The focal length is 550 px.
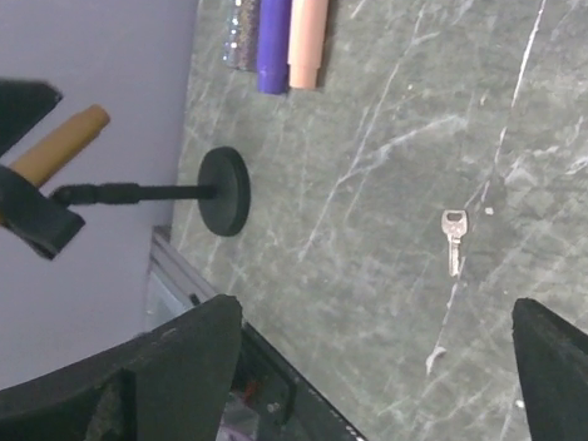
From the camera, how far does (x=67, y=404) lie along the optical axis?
81 mm

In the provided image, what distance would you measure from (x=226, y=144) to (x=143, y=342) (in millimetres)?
602

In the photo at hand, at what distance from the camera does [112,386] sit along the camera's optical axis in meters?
0.09

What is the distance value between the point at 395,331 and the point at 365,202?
0.12 metres

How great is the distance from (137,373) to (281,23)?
1.648 ft

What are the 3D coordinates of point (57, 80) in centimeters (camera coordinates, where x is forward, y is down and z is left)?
(73.4, -17.1, 28.4)

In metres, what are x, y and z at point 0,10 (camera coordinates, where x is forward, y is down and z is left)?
(0.679, -0.233, 0.320)

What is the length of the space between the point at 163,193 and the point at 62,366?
400 mm

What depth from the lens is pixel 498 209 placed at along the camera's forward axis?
37.7cm

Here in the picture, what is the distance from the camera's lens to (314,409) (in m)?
0.57

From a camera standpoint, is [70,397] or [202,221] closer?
[70,397]

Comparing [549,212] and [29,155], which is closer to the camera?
[549,212]

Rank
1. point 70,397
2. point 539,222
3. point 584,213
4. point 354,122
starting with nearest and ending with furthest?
point 70,397
point 584,213
point 539,222
point 354,122

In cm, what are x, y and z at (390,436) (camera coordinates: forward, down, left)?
(48.3, 19.8, -8.8)

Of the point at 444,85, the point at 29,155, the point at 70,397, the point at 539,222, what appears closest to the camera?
the point at 70,397

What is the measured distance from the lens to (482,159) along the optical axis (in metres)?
0.39

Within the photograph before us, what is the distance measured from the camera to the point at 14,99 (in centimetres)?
32.2

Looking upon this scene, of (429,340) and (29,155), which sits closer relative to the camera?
(429,340)

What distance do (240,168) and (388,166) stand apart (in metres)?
0.24

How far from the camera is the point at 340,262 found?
529 mm

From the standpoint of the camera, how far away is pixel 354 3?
49.6cm

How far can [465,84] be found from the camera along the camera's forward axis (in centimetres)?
39.8

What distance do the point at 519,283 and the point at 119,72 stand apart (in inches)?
23.72
